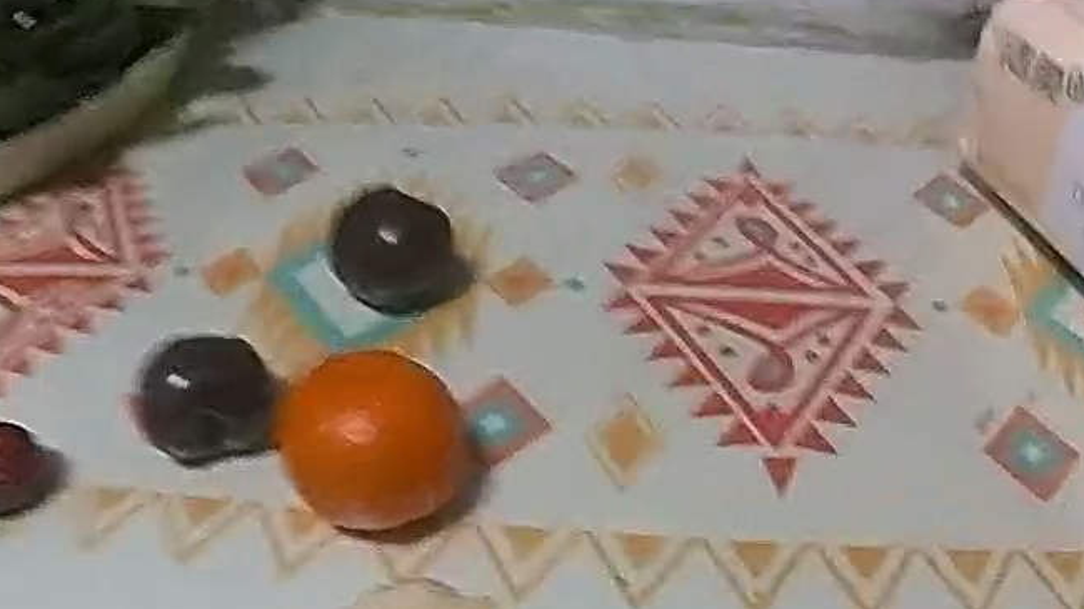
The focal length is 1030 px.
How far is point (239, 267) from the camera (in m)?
0.250
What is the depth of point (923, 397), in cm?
19.6
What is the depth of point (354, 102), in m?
0.305
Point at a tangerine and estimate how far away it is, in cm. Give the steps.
Position in the image: (372, 439)
Opposite edges: (332, 358), (415, 523)
Size in pixels = sqrt((415 - 332)**2 + (523 - 358)**2) = 185 px
Actual size ~ 3.2 cm
Depth = focal length * actual size / size in pixels = 1030 * 3.2 / 185 = 17.8 cm
